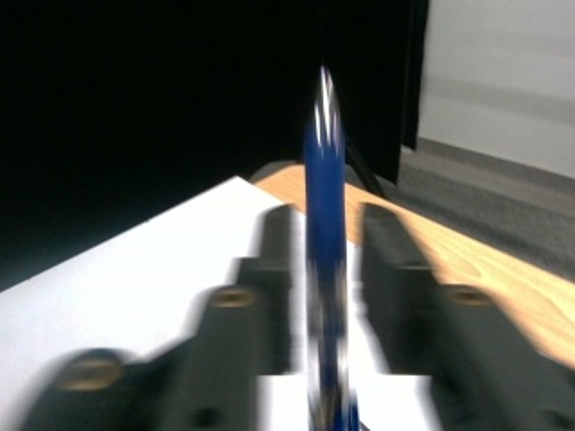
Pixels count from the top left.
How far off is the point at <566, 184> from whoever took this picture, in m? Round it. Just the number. 1.43
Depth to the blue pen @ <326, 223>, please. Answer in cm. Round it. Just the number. 9
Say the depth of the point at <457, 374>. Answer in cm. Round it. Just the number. 6
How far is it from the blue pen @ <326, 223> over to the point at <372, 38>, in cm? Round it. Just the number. 120
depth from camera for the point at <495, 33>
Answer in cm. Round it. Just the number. 138
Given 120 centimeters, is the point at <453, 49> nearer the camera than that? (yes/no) no
